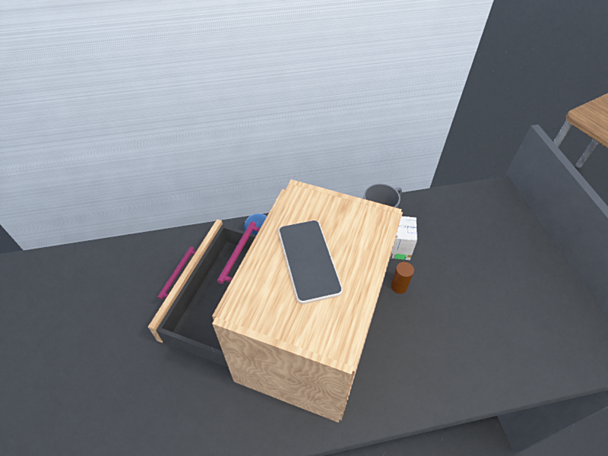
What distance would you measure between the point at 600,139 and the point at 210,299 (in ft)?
5.215

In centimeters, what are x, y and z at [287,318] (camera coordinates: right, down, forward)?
(-2.4, 13.4, 63.5)

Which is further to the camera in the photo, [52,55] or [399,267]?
[52,55]

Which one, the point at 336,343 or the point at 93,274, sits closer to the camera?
the point at 336,343

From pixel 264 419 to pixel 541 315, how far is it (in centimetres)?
61.8

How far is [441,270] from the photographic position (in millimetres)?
988

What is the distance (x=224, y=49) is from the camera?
110.9cm

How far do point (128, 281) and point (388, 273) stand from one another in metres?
0.590

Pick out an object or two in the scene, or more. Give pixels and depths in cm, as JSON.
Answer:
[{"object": "cylinder", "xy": [402, 277], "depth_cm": 89.9}, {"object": "phone", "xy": [309, 262], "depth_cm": 68.6}]

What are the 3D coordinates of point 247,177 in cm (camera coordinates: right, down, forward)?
(-19.5, -17.4, 147.9)

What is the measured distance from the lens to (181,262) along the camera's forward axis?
0.937m

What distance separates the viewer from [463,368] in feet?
2.780

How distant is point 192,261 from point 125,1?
612mm

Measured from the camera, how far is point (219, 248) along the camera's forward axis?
0.986m

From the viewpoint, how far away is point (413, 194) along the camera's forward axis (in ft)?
3.724

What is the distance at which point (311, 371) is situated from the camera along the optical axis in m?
0.631

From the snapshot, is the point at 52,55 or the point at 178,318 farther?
the point at 52,55

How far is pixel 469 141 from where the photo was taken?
2.303m
